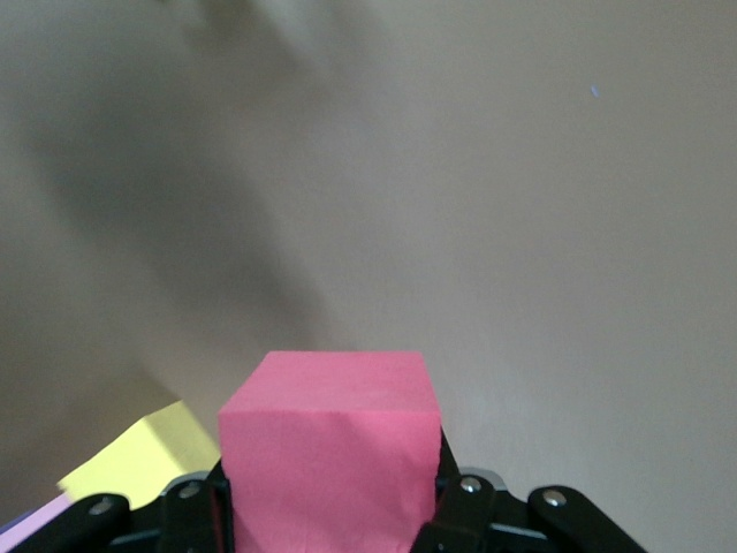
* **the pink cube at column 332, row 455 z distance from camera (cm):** 11.8
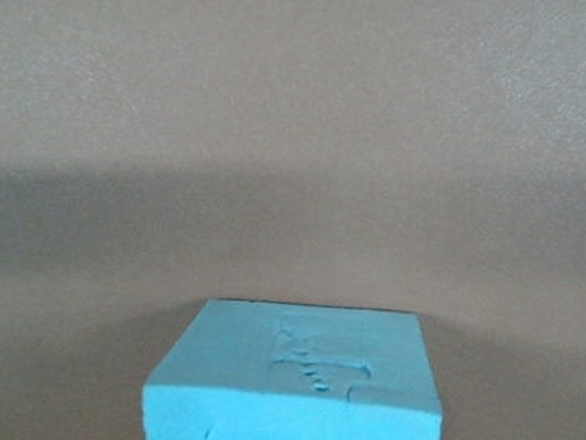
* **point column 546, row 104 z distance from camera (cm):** 16.0
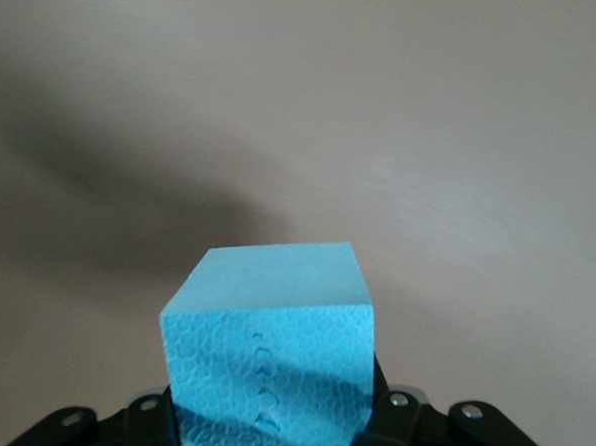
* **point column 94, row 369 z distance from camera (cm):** 27.7
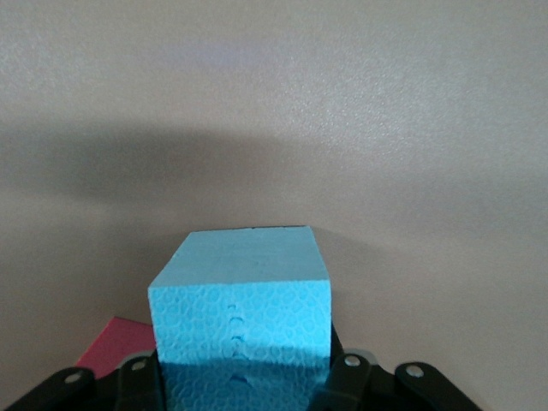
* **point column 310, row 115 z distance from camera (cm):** 15.2
